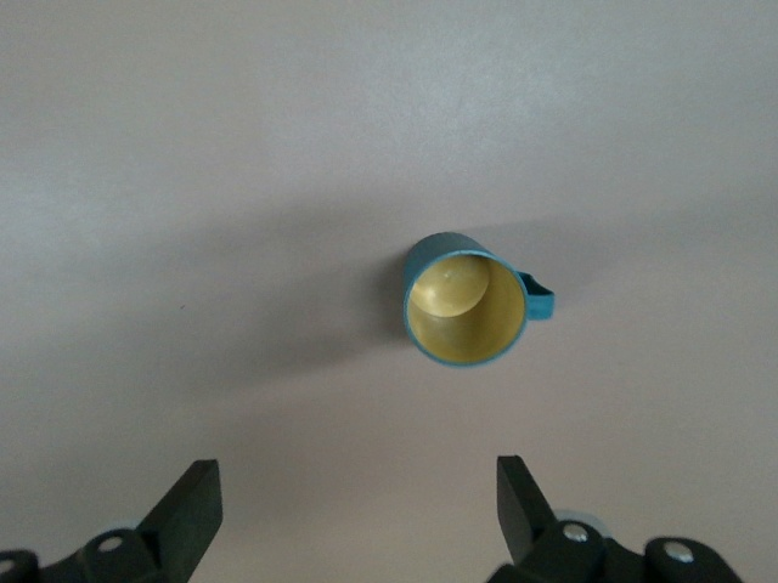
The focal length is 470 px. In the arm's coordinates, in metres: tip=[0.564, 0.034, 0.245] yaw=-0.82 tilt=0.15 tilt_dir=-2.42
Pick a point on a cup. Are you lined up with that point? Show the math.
Cup: pixel (468, 304)
Spot straight below the gripper: (377, 287)
Error right in the image ≈ 0.078 m
Error up in the image ≈ -0.017 m
Image right, in the arm's axes = (cos(yaw), sin(yaw)) = (cos(-0.82), sin(-0.82)) = (0.682, -0.731)
Image up, in the arm's axes = (-sin(yaw), cos(yaw)) = (0.731, 0.682)
Move = error right · image right + error up · image up = 0.078 · (0.682, -0.731) + (-0.017) · (0.731, 0.682) = (0.041, -0.069) m
Goal = tip + move = (0.564, 0.034) + (0.041, -0.069) = (0.605, -0.035) m
Length of the move = √(0.041² + (-0.069)²) = 0.080 m
Lined up (within 0.02 m)? 0.080 ≥ 0.02, so no
